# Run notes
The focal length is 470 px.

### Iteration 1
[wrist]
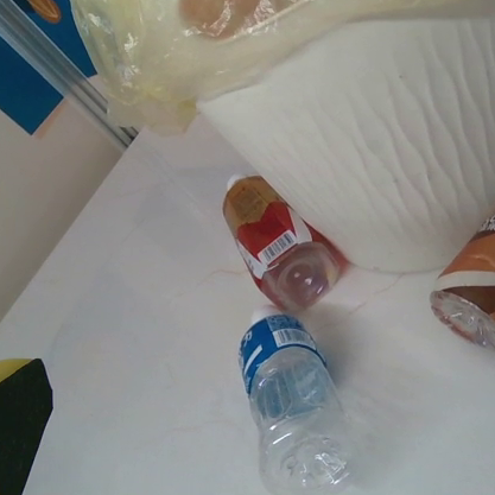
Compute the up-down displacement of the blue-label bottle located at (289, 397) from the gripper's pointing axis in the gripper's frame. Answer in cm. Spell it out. Down seventeen centimetres
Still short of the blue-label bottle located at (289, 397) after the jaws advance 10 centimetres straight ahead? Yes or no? Yes

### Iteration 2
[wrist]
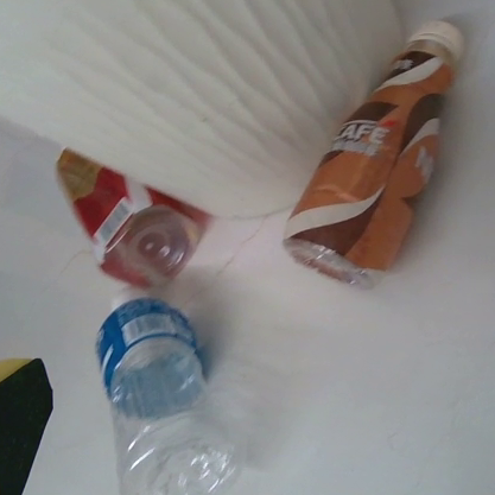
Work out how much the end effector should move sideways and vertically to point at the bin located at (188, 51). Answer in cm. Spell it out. Left four centimetres and up five centimetres

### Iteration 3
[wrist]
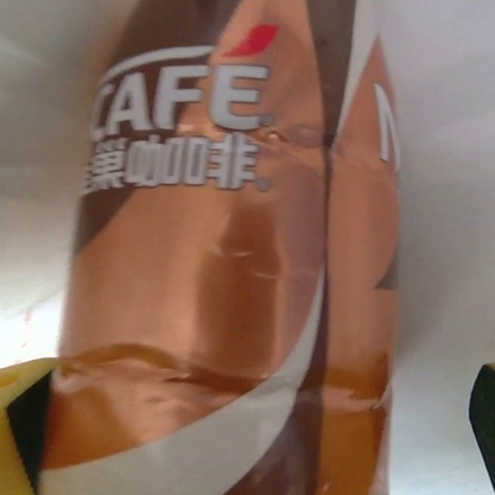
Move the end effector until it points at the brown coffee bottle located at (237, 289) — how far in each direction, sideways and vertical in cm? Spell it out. Left one centimetre and up four centimetres

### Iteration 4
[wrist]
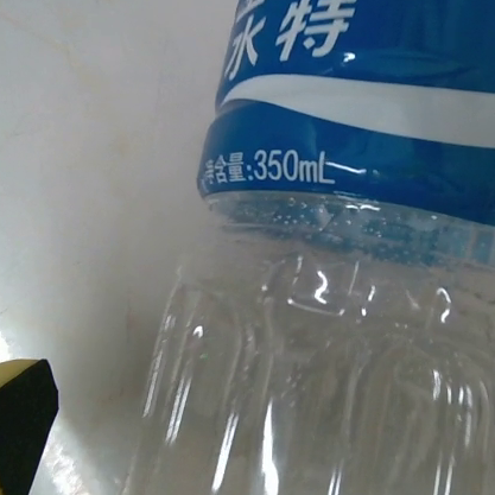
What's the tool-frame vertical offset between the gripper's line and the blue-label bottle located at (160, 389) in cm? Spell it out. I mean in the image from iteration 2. Down fourteen centimetres
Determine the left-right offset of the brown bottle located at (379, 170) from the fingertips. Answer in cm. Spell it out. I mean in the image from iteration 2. Right five centimetres
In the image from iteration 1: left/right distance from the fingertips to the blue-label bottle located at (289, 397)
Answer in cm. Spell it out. Right one centimetre
